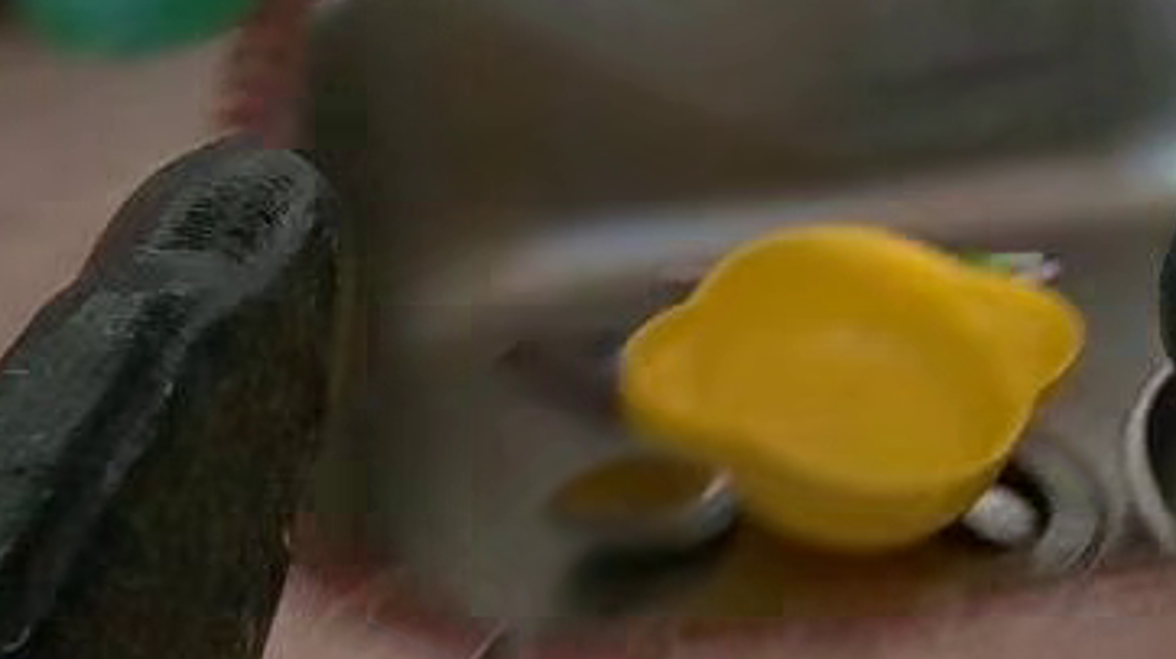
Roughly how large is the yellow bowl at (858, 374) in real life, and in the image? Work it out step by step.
Real size ~ 10.7 cm
Endpoints: (708, 275), (997, 467)
Size in the image = sqrt((997 - 708)**2 + (467 - 275)**2) = 347 px
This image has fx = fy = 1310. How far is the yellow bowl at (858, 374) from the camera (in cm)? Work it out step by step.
Distance = focal length * real size / size in the image = 1310 * 10.7 / 347 = 40.4 cm
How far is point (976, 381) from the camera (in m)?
0.407
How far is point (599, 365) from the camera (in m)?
0.460
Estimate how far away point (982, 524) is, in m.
0.410
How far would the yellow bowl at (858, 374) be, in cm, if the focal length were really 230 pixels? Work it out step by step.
Distance = focal length * real size / size in the image = 230 * 10.7 / 347 = 7.1 cm
